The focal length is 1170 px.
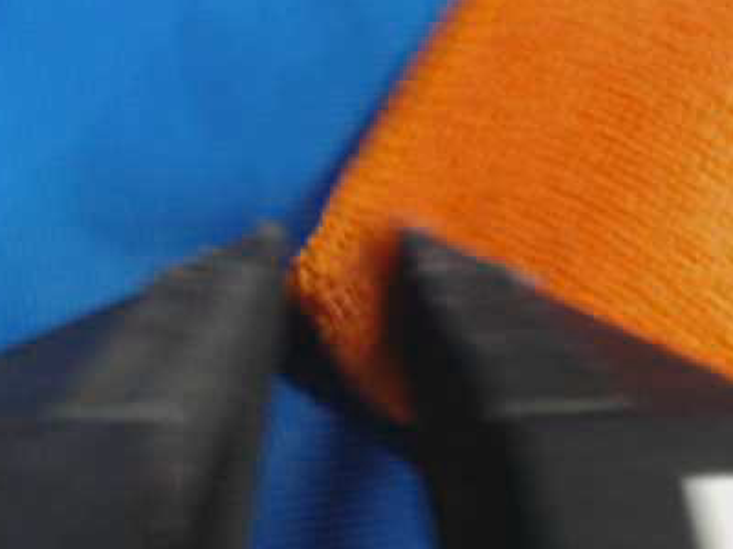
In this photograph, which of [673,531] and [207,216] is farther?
[207,216]

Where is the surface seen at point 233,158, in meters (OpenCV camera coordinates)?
(-0.019, -0.017, 0.167)

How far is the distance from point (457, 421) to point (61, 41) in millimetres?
86

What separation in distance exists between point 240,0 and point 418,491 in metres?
0.077

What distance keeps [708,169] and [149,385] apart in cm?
10.6

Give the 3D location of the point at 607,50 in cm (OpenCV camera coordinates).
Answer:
(3.7, -3.4, 17.8)

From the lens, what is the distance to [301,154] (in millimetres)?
168

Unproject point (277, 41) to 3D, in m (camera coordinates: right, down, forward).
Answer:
(-0.013, -0.035, 0.173)

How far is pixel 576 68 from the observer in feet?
0.580

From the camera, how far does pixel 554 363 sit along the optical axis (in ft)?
0.352

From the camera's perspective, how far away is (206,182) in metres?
0.165

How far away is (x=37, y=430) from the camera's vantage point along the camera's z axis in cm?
9.0

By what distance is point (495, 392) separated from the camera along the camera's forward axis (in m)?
0.104

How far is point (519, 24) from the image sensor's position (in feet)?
0.583

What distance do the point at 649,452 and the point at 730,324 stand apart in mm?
81

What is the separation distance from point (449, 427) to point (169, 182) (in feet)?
0.196

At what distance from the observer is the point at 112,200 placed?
0.162m

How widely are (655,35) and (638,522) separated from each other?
10.8 cm

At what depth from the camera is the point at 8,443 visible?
0.292ft

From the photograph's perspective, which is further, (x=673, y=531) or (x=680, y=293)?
(x=680, y=293)

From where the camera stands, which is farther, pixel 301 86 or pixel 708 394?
pixel 301 86

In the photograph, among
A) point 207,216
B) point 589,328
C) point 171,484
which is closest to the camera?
point 171,484

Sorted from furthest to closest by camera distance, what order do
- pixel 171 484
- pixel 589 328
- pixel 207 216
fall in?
pixel 207 216 → pixel 589 328 → pixel 171 484
